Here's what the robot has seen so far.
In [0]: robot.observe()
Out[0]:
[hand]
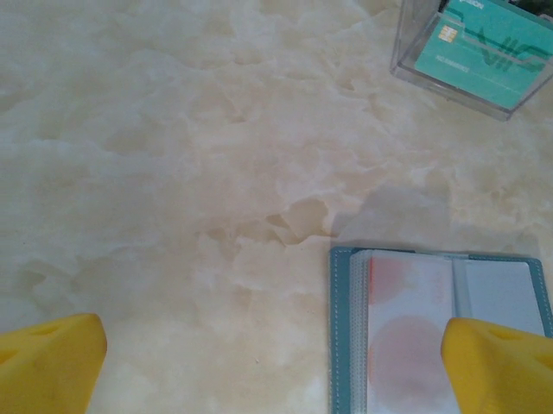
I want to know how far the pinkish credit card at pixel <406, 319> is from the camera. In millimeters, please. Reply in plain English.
Maybe 196 mm.
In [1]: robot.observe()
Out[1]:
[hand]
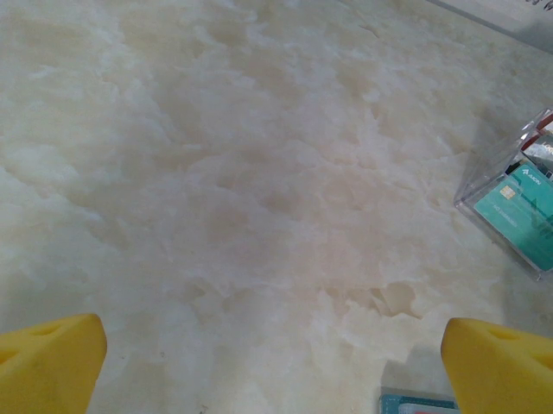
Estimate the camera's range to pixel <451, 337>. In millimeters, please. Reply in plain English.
Maybe 90 mm.
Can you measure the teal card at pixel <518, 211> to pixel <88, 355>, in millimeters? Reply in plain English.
It comes to 345 mm.
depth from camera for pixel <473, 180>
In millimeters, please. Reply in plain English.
Maybe 323 mm.
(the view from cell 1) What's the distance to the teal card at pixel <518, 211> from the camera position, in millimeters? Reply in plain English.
Roughly 301 mm from the viewpoint.
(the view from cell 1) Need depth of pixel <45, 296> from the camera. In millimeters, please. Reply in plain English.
I'd say 187 mm.
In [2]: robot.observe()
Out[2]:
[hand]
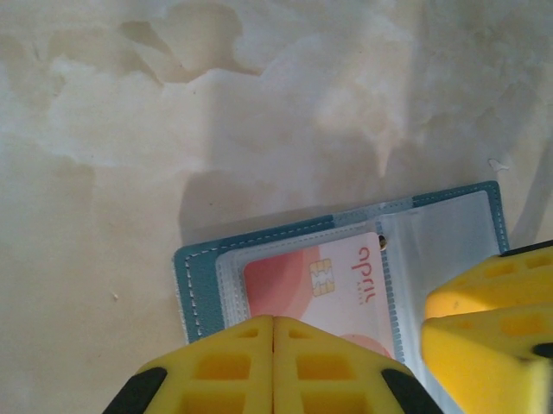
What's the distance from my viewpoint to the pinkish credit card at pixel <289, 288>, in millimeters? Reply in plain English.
Depth: 107 mm.
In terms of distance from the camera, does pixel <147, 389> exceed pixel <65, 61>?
no
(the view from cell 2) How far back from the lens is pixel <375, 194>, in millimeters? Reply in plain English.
Its depth is about 140 mm.
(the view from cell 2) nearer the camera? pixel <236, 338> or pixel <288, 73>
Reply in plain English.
Going with pixel <236, 338>.
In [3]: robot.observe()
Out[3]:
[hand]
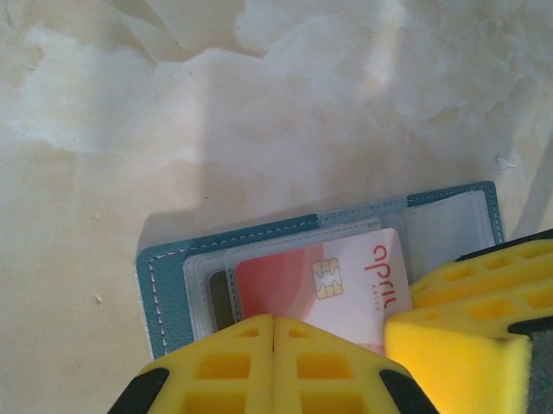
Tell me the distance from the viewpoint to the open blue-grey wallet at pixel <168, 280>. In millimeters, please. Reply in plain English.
91 mm or so.
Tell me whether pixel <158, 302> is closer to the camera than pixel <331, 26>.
yes
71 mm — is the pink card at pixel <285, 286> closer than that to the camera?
no
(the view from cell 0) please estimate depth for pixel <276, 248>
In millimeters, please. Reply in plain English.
About 203 mm from the camera.
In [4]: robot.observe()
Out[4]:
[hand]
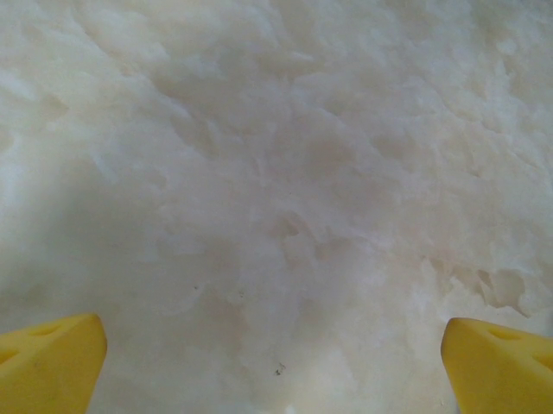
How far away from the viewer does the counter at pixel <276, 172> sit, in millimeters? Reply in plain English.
Looks like 180 mm.
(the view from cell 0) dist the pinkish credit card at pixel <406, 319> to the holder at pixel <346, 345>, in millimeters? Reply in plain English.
Around 39 mm, point to point.
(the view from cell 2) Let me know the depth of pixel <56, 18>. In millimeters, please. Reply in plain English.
It's 95 mm away.
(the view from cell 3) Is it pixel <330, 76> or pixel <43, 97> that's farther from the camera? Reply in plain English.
Pixel <330, 76> is deeper.
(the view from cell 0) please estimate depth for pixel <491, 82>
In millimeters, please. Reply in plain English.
Around 252 mm.
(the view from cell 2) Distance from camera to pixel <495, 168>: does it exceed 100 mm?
yes
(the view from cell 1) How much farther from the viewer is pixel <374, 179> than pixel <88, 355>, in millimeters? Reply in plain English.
Close to 212 mm.
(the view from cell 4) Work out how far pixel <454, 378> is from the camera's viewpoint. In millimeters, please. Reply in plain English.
Maybe 90 mm.
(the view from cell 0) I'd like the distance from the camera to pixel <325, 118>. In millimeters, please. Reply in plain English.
Roughly 235 mm from the viewpoint.
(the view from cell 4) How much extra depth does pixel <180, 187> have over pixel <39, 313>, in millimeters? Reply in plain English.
31 mm, approximately.
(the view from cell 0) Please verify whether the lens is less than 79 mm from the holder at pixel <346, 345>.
no
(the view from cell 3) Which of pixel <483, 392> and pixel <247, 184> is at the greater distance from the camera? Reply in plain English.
Pixel <247, 184> is more distant.
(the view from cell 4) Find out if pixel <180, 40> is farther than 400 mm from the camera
no
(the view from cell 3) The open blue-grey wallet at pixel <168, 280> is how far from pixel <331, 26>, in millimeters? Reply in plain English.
Around 104 mm, point to point.
